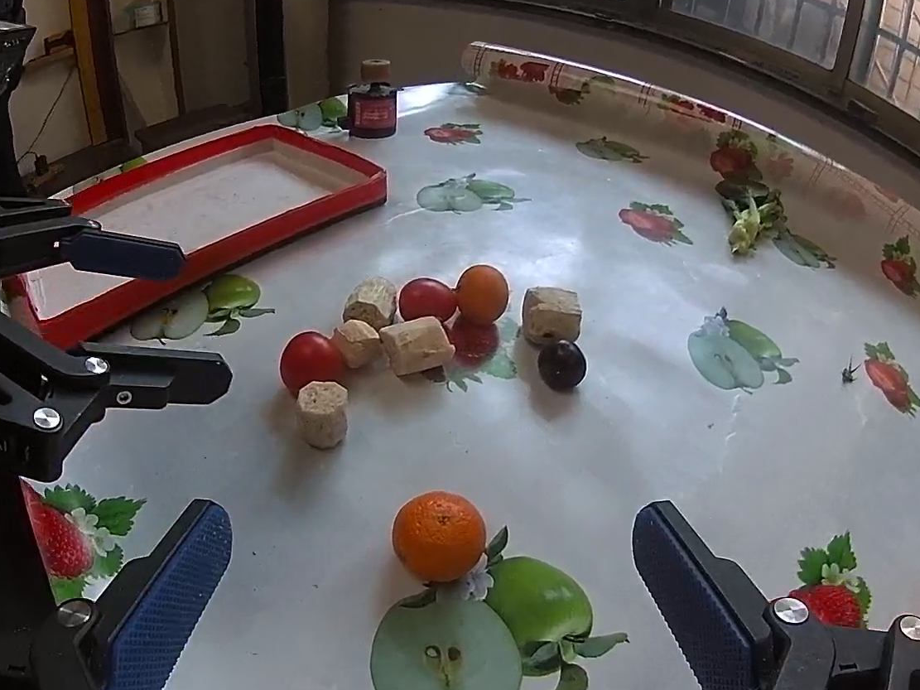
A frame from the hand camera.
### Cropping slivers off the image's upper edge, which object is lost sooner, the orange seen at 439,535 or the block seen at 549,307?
The block

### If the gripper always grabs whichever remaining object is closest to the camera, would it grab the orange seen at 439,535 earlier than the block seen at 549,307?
Yes

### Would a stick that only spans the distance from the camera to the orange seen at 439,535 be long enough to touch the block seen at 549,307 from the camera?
No

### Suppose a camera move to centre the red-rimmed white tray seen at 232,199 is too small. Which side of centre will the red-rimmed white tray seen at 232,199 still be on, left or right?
Left

